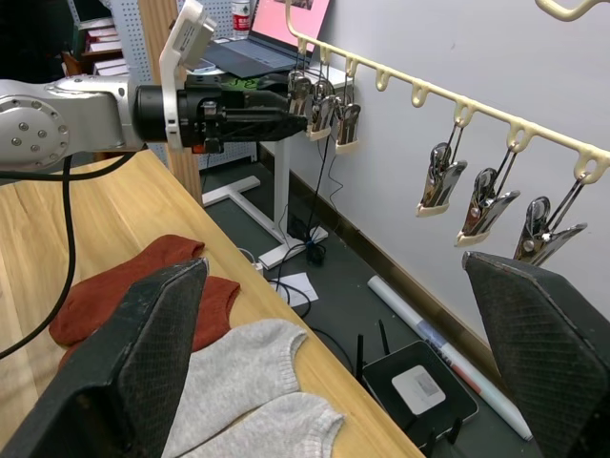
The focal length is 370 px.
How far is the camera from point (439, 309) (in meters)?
1.121

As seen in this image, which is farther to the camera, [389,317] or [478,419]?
[389,317]

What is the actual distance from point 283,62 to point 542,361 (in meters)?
1.279

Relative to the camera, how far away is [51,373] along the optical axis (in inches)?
13.41

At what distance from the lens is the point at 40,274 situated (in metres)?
0.426

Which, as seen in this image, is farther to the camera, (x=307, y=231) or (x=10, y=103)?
(x=307, y=231)

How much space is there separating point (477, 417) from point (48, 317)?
1035 mm

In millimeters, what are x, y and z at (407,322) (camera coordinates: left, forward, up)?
(-315, 1156, -302)

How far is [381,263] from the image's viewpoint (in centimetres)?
128.9

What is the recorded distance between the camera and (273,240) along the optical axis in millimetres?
1446

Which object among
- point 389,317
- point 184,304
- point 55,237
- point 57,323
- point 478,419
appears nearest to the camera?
point 184,304

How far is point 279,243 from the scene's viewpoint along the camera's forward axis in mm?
1424

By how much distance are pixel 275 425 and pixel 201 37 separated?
1.048ft

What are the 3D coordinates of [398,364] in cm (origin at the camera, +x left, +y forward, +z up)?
(-25.9, 103.4, -38.8)

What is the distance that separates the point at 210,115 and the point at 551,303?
11.23 inches

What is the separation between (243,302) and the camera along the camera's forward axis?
40.9cm

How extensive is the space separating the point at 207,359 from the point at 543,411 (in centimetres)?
32.0

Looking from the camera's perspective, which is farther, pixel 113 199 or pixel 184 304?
pixel 113 199

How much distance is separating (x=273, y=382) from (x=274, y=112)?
0.784 ft

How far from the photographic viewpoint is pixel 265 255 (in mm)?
1345

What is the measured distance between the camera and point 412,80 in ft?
0.934

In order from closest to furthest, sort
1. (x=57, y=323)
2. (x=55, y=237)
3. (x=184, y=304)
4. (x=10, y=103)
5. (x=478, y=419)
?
(x=184, y=304)
(x=10, y=103)
(x=57, y=323)
(x=55, y=237)
(x=478, y=419)

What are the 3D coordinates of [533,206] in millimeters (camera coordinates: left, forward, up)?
(-142, 231, 12)
